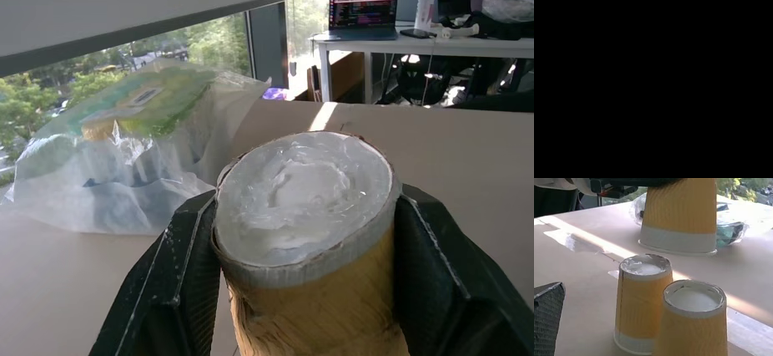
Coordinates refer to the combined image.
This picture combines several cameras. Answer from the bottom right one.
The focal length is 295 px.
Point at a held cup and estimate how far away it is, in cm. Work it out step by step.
Location: (680, 203)
Edges: (646, 201), (716, 203)
Apparent span = √((716 - 646)² + (203 - 201)²) = 70 px
Actual span ≈ 6.4 cm
Distance from the camera = focal length × actual span / apparent span = 295 × 6.4 / 70 = 27.0 cm
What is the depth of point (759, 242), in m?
0.59
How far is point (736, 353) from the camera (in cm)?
28.9
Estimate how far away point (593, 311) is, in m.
0.37
